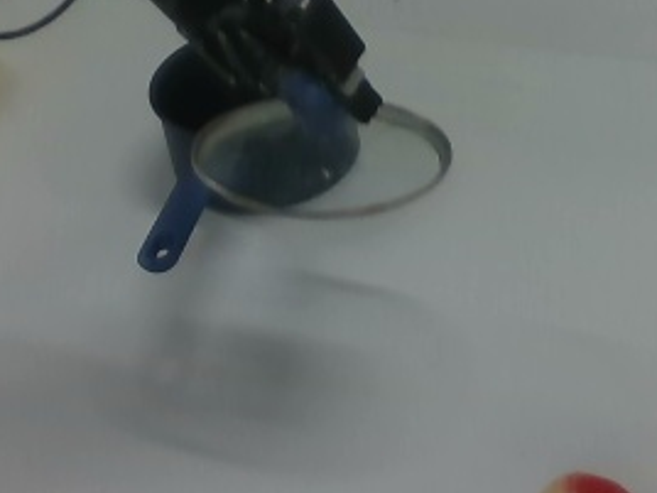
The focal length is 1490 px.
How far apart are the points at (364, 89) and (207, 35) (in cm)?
11.4
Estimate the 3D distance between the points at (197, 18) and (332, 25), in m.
0.080
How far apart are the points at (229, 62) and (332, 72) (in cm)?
10.2
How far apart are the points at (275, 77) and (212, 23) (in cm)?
6.0
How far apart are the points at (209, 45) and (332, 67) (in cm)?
11.1
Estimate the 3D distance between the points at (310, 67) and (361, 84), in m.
0.036
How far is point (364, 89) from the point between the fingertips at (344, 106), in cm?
4.5
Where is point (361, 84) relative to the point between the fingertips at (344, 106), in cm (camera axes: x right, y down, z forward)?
1.1, -1.4, -4.3
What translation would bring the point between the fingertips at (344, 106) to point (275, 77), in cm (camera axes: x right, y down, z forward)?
-4.5, -1.9, 0.2
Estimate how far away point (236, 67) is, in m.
0.972
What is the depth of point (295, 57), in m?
0.901
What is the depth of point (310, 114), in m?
0.982
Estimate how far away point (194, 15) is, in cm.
87.7
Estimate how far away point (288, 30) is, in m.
0.901
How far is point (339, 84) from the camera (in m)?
0.919
